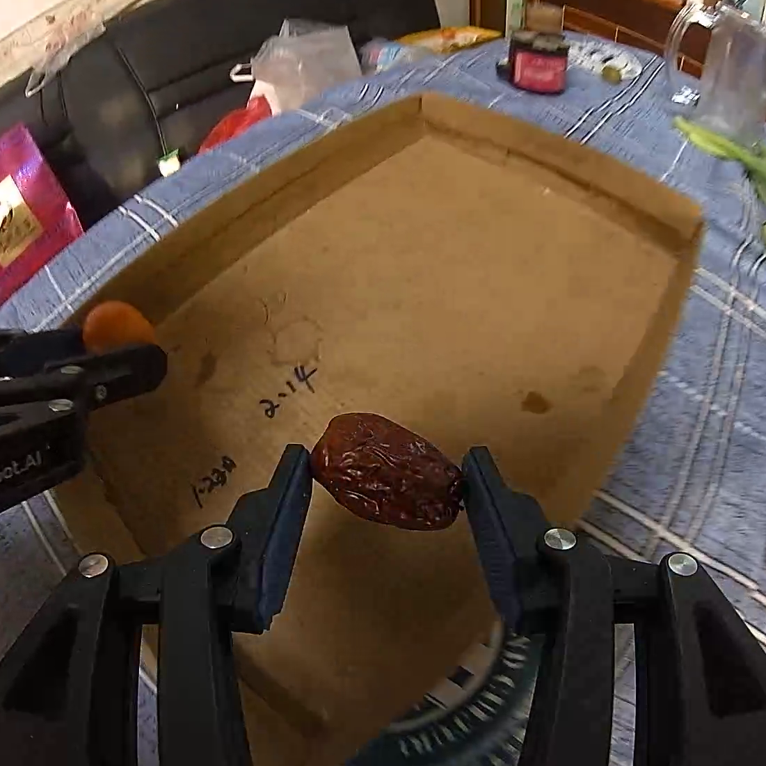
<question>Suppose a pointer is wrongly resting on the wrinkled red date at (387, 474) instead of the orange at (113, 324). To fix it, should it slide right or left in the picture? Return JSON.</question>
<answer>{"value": "left"}</answer>
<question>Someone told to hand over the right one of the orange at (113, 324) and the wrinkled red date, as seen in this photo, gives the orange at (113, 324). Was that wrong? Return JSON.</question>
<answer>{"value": "yes"}</answer>
